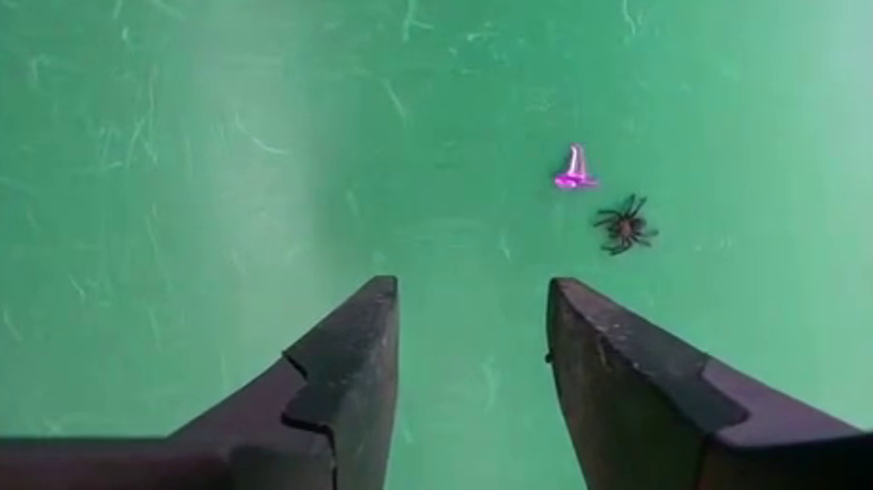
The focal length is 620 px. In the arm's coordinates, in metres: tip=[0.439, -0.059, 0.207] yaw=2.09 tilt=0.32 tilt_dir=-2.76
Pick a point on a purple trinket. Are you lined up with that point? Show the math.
Purple trinket: at (575, 169)
Where the gripper would land: (435, 230)
Offset right in the picture ≈ 0.072 m
Offset up in the picture ≈ 0.031 m
Picture right, in the arm's axes = (cos(yaw), sin(yaw)) = (cos(2.09), sin(2.09)) = (-0.496, 0.868)
Picture up, in the arm's axes = (-sin(yaw), cos(yaw)) = (-0.868, -0.496)
Move = offset right * picture right + offset up * picture up = 0.072 * (-0.496, 0.868) + 0.031 * (-0.868, -0.496) = (-0.063, 0.047) m
Goal = tip + move = (0.439, -0.059) + (-0.063, 0.047) = (0.376, -0.012) m
Distance to move = sqrt((-0.063)^2 + 0.047^2) = 0.079 m
Lined up (within 0.02 m)? 0.079 >= 0.02, so no
